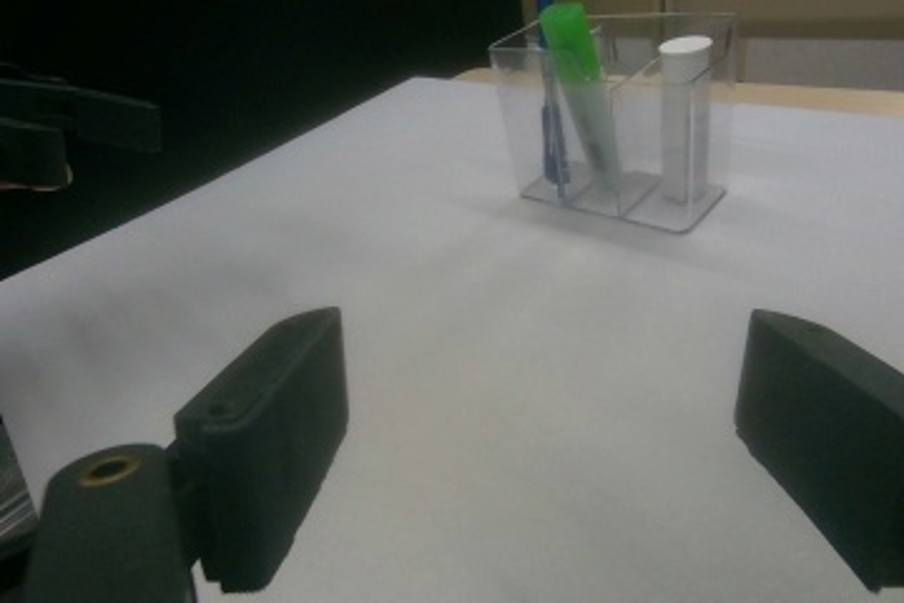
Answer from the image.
| object length the white cylindrical marker | 8.5 cm |
| the white cylindrical marker camera depth | 28.1 cm |
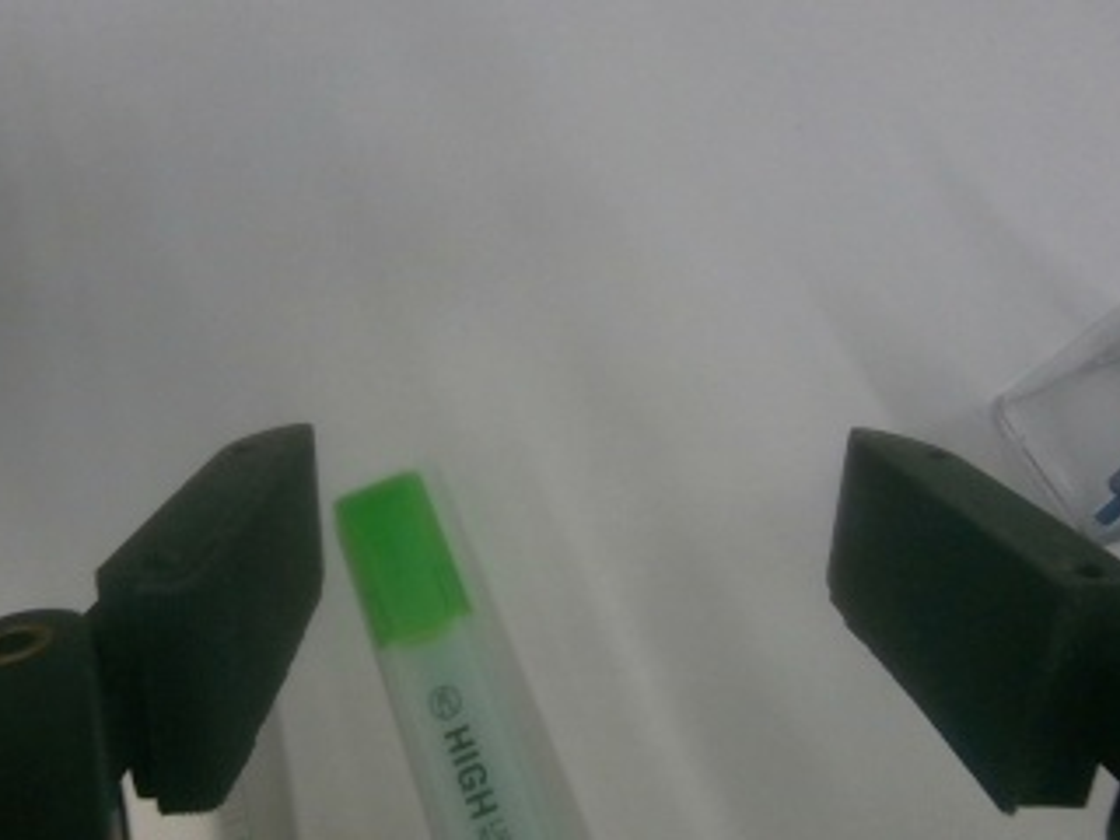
| object length the bright green cap | 3.9 cm |
| the bright green cap camera depth | 18.2 cm |
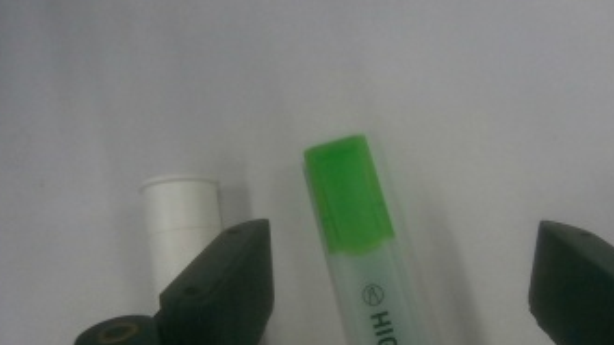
| the bright green cap camera depth | 14.5 cm |
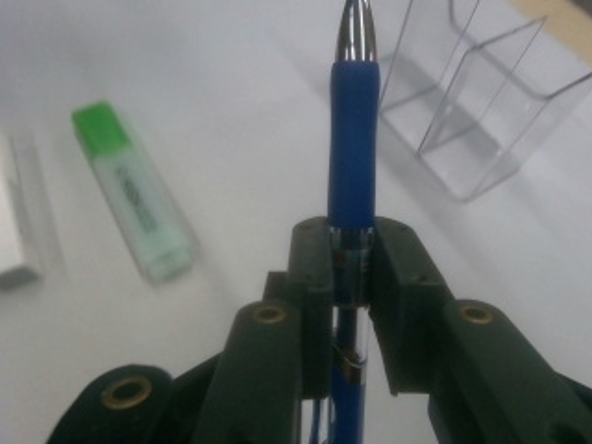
| the pen at pixel [354, 69] camera depth | 7.6 cm |
